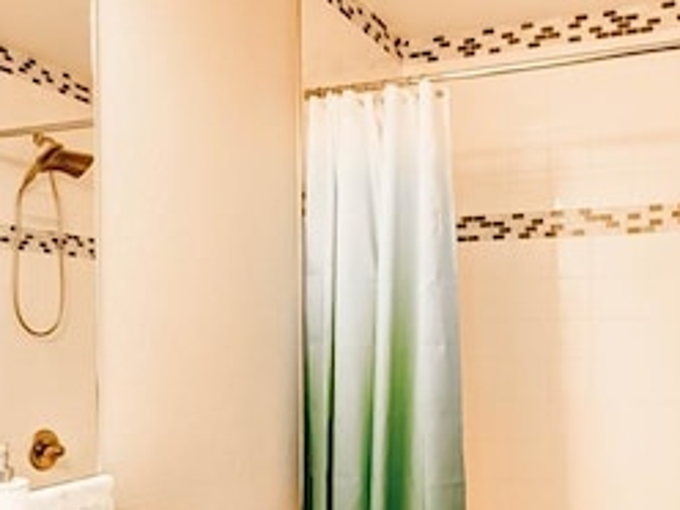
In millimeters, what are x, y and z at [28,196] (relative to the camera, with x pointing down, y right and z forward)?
(-97, -553, 1459)

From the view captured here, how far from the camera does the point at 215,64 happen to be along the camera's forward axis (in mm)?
1948

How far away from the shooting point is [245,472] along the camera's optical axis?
194 cm

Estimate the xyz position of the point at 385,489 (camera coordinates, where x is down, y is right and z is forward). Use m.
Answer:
(0.64, 0.12, 2.05)

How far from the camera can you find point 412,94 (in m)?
2.25

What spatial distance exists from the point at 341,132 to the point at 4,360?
117 cm

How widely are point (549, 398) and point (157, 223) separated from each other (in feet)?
5.11

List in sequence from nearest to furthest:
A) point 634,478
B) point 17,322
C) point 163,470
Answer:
point 17,322 < point 163,470 < point 634,478

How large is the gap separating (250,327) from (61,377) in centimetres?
63

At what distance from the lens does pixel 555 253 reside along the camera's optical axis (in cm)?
270

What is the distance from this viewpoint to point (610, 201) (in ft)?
8.63

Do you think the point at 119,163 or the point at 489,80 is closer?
the point at 119,163

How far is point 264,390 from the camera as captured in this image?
80.8 inches

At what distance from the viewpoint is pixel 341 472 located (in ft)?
6.81

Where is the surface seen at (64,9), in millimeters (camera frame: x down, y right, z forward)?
(-443, -505, 1551)

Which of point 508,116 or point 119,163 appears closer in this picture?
point 119,163

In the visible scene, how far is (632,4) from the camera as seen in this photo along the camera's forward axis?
2655mm

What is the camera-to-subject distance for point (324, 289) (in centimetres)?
219

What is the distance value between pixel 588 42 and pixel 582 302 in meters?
0.89

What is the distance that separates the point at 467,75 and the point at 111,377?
124cm

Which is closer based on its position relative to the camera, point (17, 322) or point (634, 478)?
point (17, 322)

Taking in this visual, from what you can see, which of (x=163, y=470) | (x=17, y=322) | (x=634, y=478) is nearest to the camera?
(x=17, y=322)

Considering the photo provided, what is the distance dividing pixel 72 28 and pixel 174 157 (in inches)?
13.3
